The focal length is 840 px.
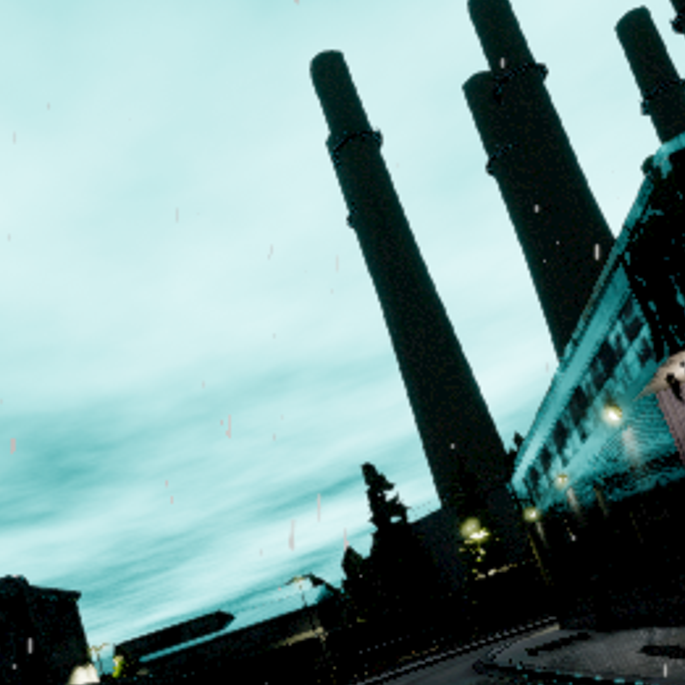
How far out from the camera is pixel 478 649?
53.8 meters

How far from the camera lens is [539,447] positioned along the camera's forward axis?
32730 millimetres

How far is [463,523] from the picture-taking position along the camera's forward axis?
250ft

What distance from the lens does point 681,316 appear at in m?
15.7

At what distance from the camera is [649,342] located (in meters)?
18.3

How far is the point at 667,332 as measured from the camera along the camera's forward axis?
53.6ft
